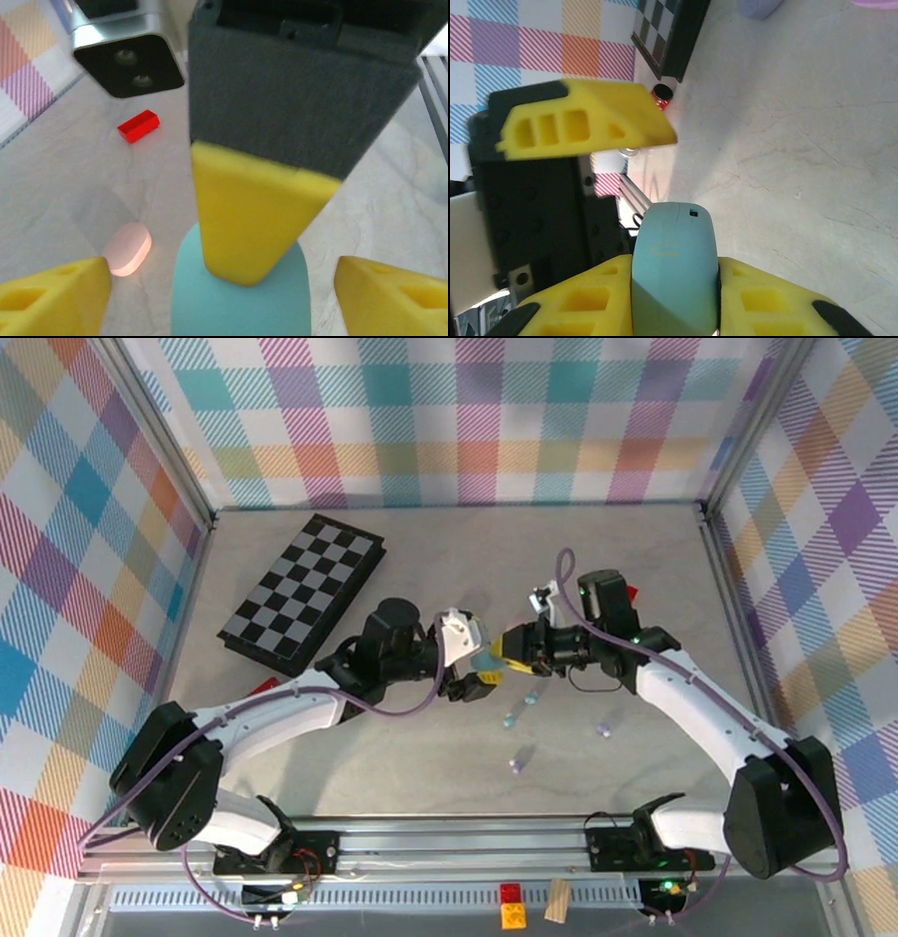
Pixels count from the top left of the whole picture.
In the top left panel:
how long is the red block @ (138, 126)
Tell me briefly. About 6.7 centimetres.
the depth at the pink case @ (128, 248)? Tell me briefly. Around 29.5 centimetres.
